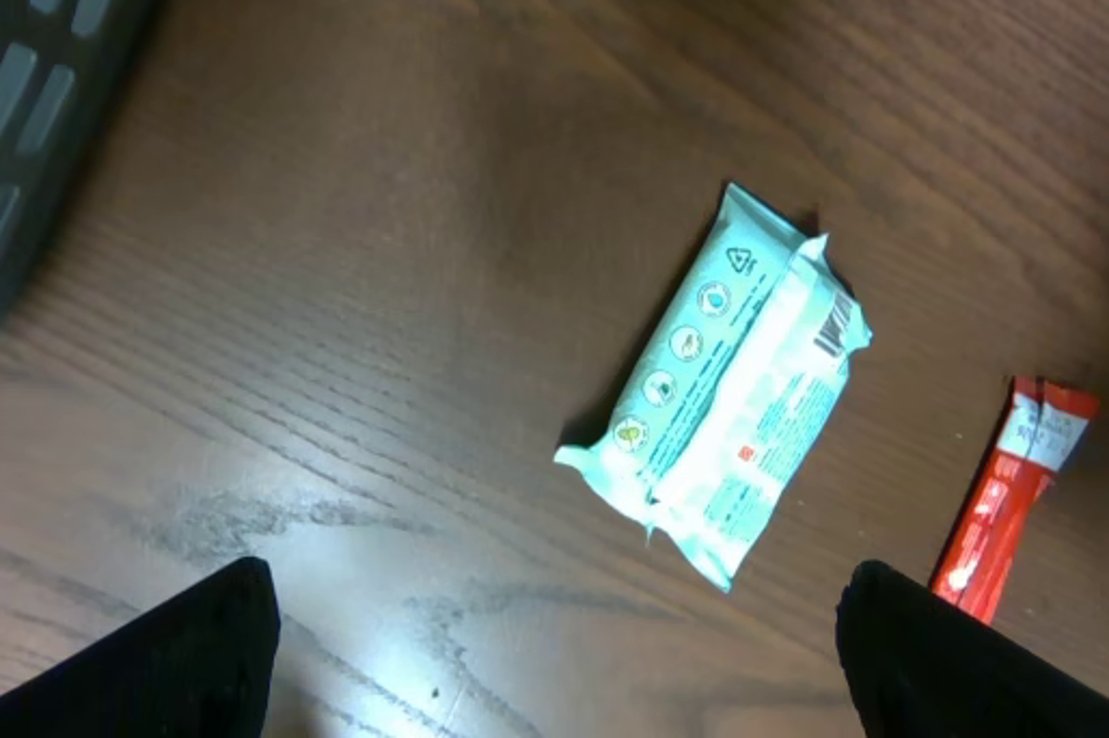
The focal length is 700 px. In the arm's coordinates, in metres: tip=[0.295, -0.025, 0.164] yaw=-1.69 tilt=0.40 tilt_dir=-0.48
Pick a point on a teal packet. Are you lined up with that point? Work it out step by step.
Teal packet: at (743, 372)
Where the gripper would land: (482, 400)
Offset right in the picture ~ 0.092 m
Offset up in the picture ~ 0.014 m
Picture right, in the arm's axes = (cos(yaw), sin(yaw)) = (cos(-1.69), sin(-1.69)) = (-0.119, -0.993)
Picture up, in the arm's axes = (-sin(yaw), cos(yaw)) = (0.993, -0.119)
Move = offset right * picture right + offset up * picture up = 0.092 * (-0.119, -0.993) + 0.014 * (0.993, -0.119) = (0.003, -0.093) m
New position = tip + move = (0.295, -0.025) + (0.003, -0.093) = (0.298, -0.118) m
Distance to move = sqrt(0.003**2 + (-0.093)**2) = 0.093 m
Lined up (within 0.02 m)? 0.093 >= 0.02, so no
